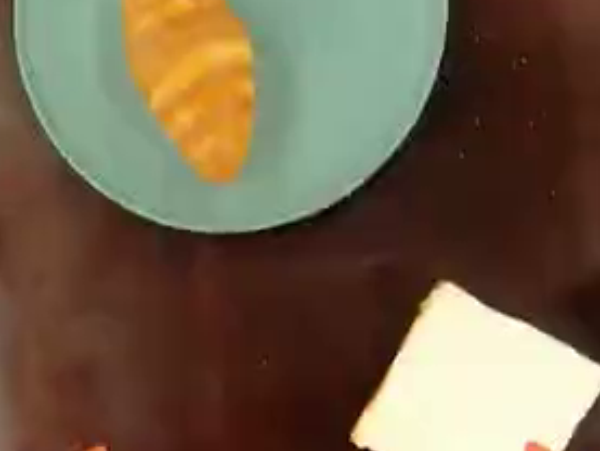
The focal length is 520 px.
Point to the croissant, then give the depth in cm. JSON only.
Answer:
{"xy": [189, 57], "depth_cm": 30.5}

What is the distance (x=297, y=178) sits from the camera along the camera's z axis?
32.3 centimetres

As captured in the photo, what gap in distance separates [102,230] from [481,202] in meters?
0.235

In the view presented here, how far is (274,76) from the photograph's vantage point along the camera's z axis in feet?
1.118

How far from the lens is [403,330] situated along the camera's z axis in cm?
31.0

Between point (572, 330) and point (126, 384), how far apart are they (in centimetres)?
27.8

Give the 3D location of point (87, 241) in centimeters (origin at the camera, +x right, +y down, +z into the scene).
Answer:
(-13.4, 1.2, 33.5)

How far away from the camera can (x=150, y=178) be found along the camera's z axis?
329 millimetres

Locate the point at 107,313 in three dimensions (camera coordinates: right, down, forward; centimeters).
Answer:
(-12.2, 5.6, 32.5)

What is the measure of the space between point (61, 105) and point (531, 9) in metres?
0.286

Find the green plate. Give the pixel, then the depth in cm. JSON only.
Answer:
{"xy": [349, 94], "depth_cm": 33.2}

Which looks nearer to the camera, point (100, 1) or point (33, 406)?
point (33, 406)

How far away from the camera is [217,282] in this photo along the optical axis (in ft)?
1.065

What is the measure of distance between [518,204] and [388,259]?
0.276ft

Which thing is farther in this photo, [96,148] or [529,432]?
[96,148]

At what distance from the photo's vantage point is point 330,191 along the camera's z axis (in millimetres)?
315

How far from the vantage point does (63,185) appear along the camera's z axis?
343 mm

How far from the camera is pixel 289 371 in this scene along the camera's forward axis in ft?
1.016
